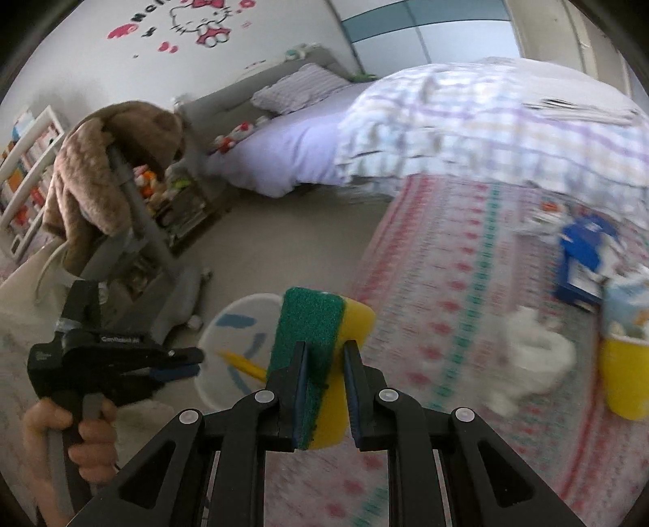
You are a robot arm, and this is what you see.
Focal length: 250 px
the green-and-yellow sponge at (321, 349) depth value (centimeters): 11.3
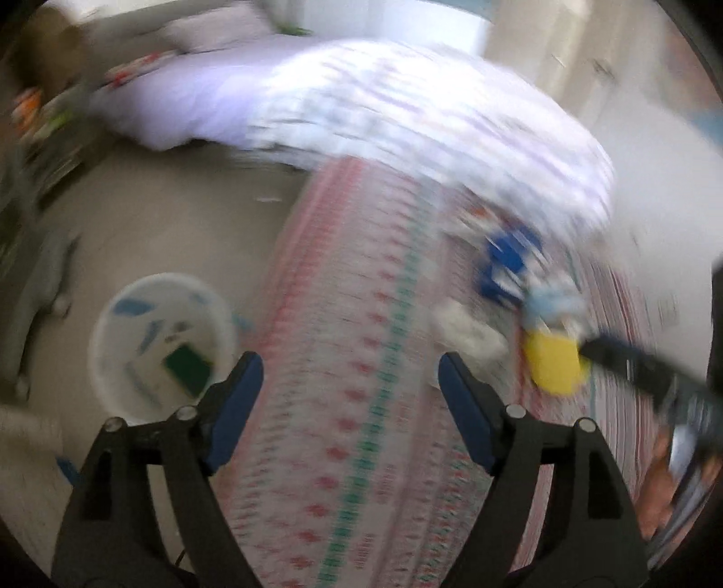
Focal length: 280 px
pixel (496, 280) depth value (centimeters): 30.7
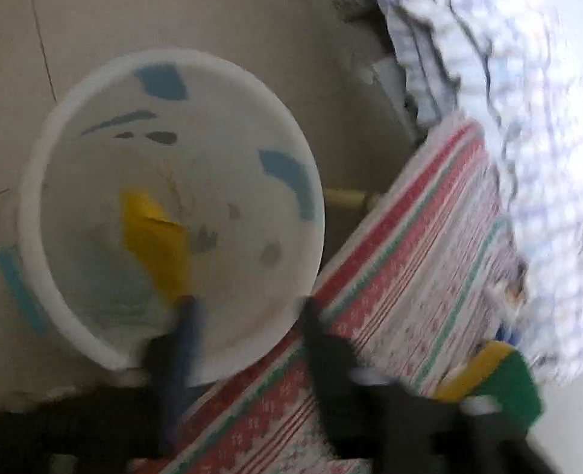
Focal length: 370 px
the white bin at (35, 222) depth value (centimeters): 13.2
